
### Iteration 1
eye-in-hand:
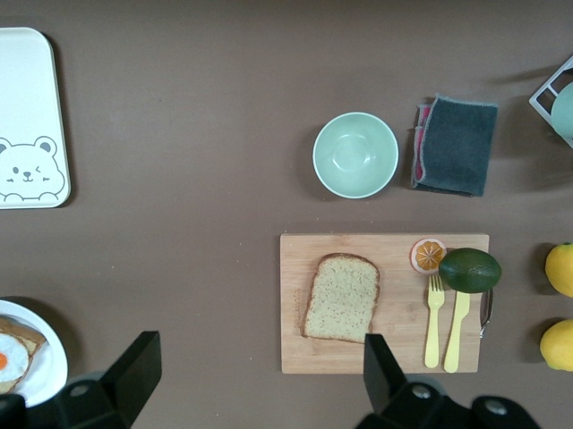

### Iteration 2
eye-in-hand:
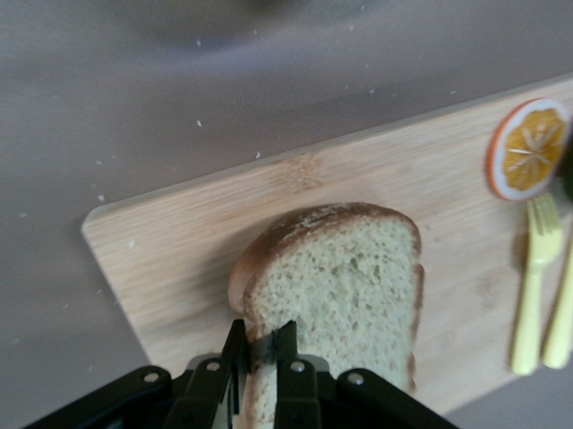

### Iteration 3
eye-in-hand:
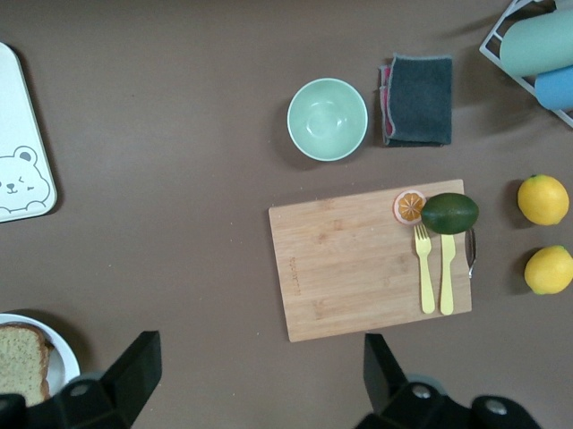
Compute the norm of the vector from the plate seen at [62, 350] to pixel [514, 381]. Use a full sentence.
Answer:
Measured point to point, the plate seen at [62, 350] and pixel [514, 381] are 807 mm apart.
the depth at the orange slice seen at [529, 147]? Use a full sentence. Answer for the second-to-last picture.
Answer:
Looking through the camera, the orange slice seen at [529, 147] is about 193 mm away.
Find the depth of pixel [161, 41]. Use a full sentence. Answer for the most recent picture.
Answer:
From where the picture was taken, pixel [161, 41] is about 533 mm away.
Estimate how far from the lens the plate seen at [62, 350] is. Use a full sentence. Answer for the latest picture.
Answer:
The depth of the plate seen at [62, 350] is 562 mm.
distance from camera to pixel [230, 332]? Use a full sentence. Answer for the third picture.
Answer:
The camera's distance to pixel [230, 332] comes out to 605 mm.
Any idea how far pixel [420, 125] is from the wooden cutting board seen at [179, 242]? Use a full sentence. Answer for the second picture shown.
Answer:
A string stretched from pixel [420, 125] to the wooden cutting board seen at [179, 242] would measure 131 mm.
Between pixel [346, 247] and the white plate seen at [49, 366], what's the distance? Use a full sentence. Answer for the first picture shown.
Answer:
The segment joining pixel [346, 247] and the white plate seen at [49, 366] has a length of 529 mm.
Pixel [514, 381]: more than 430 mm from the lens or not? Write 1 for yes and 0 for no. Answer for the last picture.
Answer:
1
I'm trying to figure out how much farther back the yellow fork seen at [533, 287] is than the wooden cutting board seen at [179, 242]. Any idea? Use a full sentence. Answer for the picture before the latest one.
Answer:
The distance from the camera to the yellow fork seen at [533, 287] exceeds that to the wooden cutting board seen at [179, 242] by 86 mm.
